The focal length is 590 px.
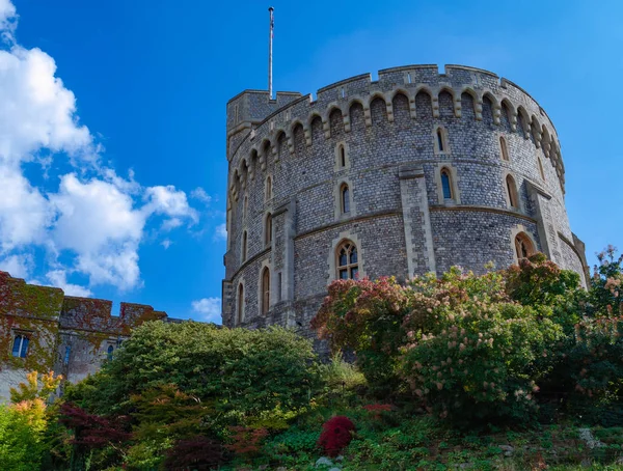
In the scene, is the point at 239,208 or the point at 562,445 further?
the point at 239,208

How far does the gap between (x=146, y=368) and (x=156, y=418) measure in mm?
1725

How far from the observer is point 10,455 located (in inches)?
630

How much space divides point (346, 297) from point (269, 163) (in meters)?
12.2

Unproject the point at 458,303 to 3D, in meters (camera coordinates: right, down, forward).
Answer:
(3.56, 1.65, 14.25)

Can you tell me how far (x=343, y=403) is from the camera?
16016 mm

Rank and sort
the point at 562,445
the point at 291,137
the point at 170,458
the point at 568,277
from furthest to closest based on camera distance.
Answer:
the point at 291,137 → the point at 568,277 → the point at 170,458 → the point at 562,445

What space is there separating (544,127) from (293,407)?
17.7 m

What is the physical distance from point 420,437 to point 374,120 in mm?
14505

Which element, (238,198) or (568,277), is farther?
(238,198)

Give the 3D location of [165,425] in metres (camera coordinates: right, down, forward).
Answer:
(-3.49, 4.56, 14.08)

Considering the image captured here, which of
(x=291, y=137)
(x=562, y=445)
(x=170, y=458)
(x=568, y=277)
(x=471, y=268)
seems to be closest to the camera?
(x=562, y=445)

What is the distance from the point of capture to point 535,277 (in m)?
15.8

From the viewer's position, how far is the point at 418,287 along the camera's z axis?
16188 millimetres

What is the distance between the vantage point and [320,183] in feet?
78.9

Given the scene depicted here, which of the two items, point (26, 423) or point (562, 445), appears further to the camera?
point (26, 423)

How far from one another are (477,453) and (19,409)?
13.4 meters

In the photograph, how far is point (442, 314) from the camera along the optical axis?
45.2 feet

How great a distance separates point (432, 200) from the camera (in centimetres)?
2192

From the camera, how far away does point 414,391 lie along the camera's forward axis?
13.0 m

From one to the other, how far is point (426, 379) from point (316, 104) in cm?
1558

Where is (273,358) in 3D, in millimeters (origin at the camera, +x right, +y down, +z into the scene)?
(-1023, 3322, 15891)

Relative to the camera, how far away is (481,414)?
1209cm
